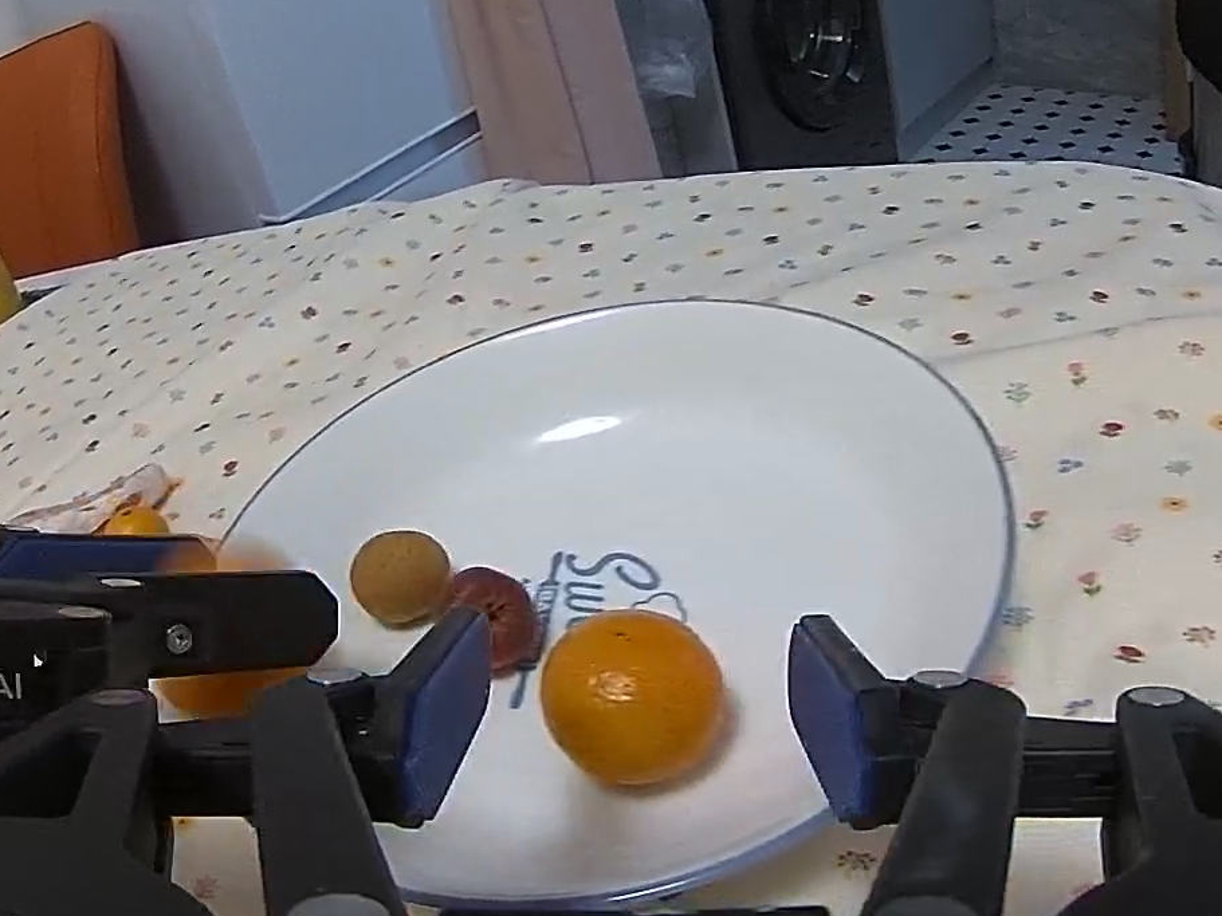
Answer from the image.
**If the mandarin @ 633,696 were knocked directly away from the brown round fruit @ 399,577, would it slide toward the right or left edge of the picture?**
right

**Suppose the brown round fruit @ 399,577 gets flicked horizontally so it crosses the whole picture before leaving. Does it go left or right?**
right

